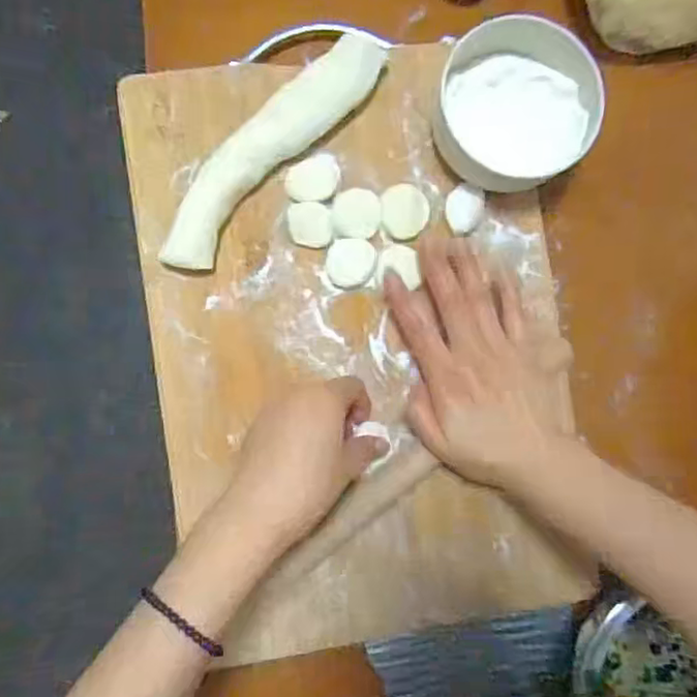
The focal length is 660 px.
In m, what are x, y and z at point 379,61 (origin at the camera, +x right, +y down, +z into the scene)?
(0.022, -0.203, 0.467)

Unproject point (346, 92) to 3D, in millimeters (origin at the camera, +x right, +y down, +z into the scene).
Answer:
(-1, -181, 467)

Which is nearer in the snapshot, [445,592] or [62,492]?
[62,492]

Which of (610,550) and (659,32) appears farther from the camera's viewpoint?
(659,32)

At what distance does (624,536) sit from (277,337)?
0.261m

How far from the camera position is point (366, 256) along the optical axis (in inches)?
18.72

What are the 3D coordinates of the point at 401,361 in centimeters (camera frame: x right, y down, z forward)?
(3.8, 0.9, 47.6)

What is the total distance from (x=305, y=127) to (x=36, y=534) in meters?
0.321

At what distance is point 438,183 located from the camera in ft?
1.583

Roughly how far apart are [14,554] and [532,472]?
12.91 inches

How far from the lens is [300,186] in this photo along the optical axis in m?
0.473

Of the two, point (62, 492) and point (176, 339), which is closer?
point (62, 492)

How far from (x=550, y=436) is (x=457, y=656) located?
17.1 cm

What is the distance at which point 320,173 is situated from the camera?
0.474m

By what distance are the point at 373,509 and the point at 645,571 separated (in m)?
0.172

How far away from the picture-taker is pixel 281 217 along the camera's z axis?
47.2cm

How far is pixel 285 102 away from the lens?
462 mm

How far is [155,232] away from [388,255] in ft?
0.541

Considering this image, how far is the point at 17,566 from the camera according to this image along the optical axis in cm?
39.9

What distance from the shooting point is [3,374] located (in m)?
0.404

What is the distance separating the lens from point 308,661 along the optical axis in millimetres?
481
